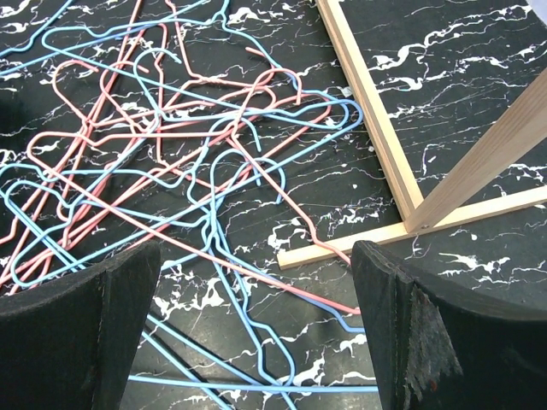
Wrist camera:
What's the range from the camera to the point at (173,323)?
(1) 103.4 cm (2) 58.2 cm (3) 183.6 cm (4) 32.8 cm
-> (4)
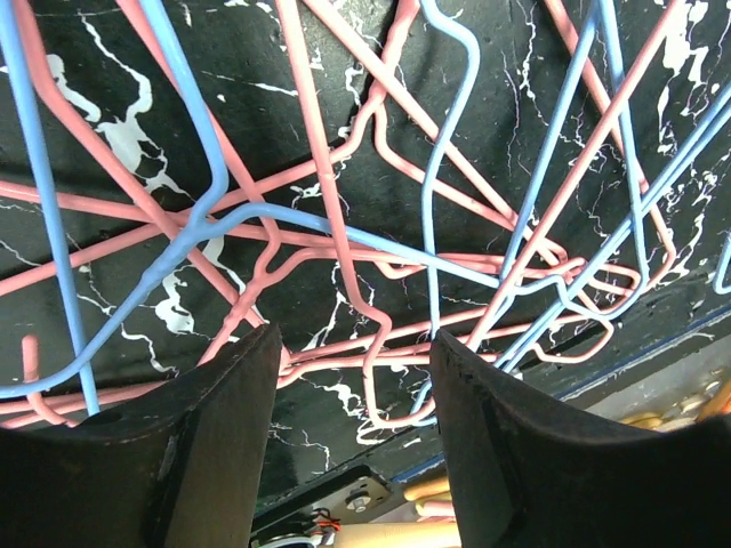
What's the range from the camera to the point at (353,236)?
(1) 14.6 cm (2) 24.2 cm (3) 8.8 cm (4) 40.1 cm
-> (1)
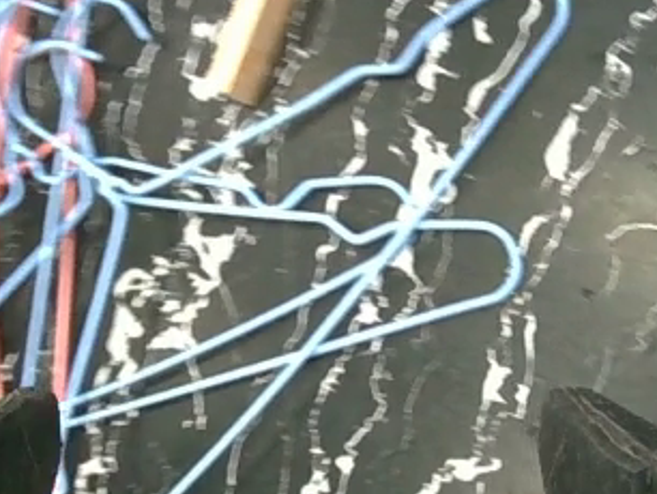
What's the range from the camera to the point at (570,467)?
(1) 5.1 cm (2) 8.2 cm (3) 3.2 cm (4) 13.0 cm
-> (4)
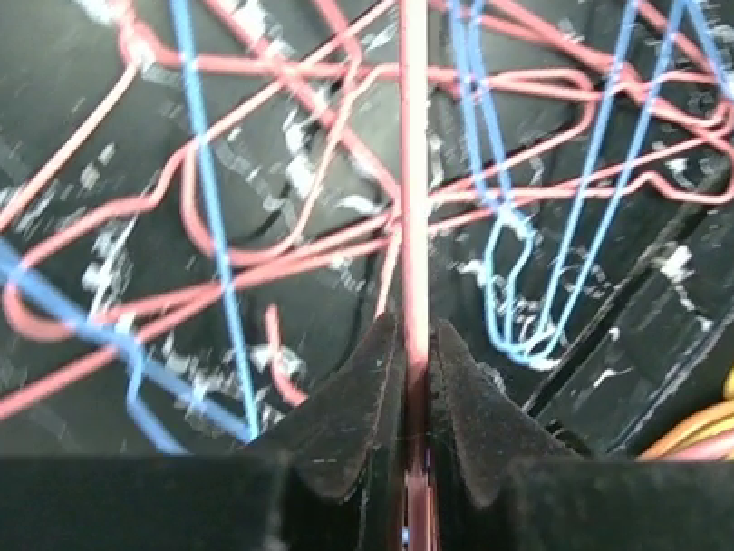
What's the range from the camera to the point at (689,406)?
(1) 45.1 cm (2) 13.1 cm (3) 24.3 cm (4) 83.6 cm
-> (1)
